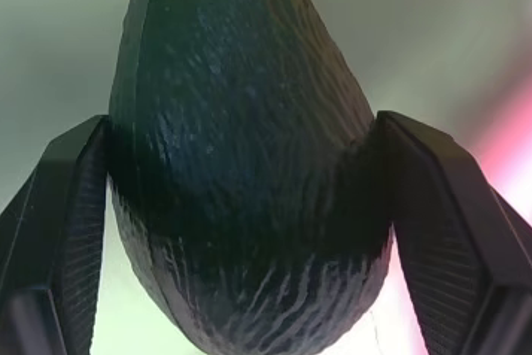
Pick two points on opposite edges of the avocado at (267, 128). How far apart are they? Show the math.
True size ≈ 5.7 cm
Endpoints: (109, 154), (371, 112)
Size in the image = √((371 − 109)² + (154 − 112)²) = 265 px
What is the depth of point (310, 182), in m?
0.112
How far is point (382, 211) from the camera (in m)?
0.124
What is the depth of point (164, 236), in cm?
11.9
